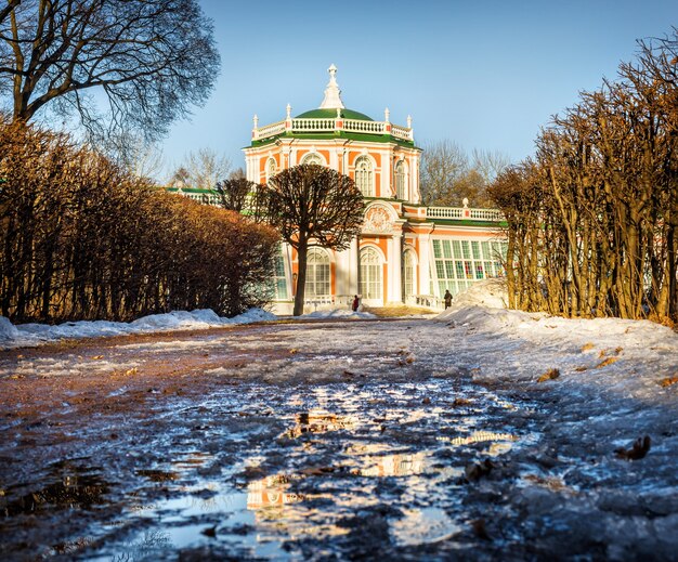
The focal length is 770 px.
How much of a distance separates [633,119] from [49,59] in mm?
14335

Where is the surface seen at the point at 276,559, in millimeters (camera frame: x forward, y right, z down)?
(2281, -185, 826)

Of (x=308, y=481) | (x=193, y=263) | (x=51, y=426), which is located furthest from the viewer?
(x=193, y=263)

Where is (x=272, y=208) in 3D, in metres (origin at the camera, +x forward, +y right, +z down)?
(35.22, -3.05, -3.32)

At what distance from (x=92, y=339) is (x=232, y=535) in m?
11.7

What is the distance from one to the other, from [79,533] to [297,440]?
1.78 meters

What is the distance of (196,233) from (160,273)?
2.51m

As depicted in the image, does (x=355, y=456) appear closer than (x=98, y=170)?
Yes

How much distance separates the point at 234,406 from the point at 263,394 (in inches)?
28.1

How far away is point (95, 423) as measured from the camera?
191 inches

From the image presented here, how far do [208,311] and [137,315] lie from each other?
13.3 feet

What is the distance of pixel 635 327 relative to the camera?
894 centimetres

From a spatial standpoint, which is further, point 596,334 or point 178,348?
point 178,348

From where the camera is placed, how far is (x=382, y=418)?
5000 millimetres

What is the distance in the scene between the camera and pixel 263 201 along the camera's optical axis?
3550 centimetres

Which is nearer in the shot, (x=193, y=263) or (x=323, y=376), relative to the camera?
(x=323, y=376)

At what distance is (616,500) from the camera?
2715 millimetres

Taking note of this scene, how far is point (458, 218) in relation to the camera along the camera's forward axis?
5619cm

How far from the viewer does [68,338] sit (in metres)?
13.5

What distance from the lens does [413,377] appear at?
24.9ft

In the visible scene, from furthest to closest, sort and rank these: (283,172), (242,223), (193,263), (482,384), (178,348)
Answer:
1. (283,172)
2. (242,223)
3. (193,263)
4. (178,348)
5. (482,384)

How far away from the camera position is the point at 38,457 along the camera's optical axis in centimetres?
384

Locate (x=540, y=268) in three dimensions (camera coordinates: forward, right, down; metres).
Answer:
(17.42, 4.58, -0.29)
